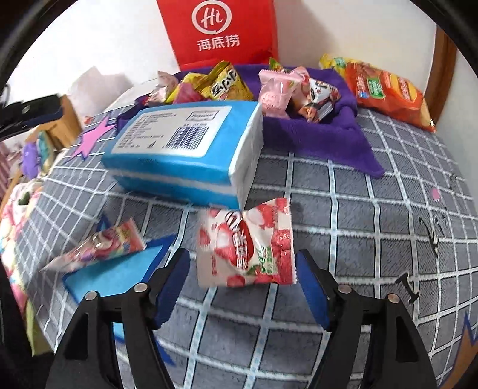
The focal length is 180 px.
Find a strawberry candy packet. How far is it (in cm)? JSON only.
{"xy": [246, 244], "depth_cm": 11.8}
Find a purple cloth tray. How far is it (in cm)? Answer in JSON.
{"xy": [314, 138], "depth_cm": 16.2}
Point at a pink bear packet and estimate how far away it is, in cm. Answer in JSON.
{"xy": [99, 248], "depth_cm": 12.4}
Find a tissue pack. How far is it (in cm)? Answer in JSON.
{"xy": [185, 147], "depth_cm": 12.3}
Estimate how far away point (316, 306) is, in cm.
7.2
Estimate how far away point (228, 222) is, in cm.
12.6
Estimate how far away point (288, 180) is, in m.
0.167
